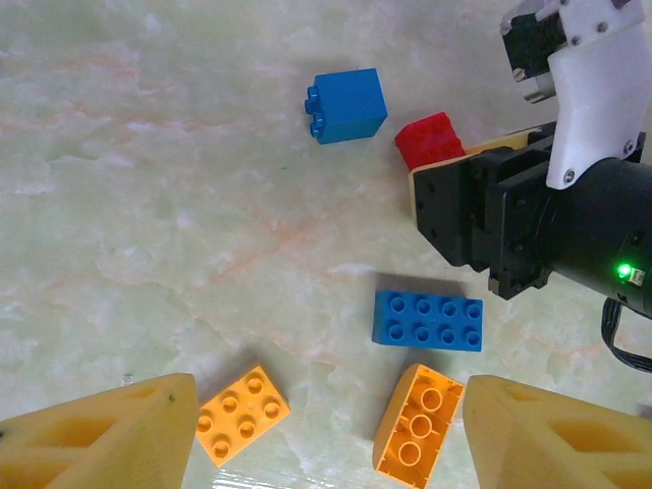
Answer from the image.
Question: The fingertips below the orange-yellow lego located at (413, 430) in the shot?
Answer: no

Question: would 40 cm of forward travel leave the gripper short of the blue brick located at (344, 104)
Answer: no

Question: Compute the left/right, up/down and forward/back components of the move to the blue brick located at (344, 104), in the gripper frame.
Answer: 0.7 cm to the right / 2.9 cm up / 17.9 cm forward

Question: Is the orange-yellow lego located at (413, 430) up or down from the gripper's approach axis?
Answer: down

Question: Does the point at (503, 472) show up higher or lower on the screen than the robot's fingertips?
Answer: lower

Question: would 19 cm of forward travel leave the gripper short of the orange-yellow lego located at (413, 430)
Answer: no

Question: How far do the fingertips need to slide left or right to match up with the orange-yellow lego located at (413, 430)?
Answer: 4.8 cm to the right

